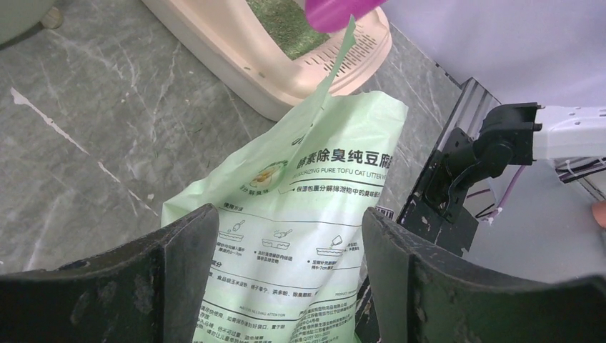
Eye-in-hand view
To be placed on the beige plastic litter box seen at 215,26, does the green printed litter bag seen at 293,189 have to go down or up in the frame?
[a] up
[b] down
[a] up
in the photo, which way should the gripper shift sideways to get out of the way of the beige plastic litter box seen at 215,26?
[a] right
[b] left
[a] right
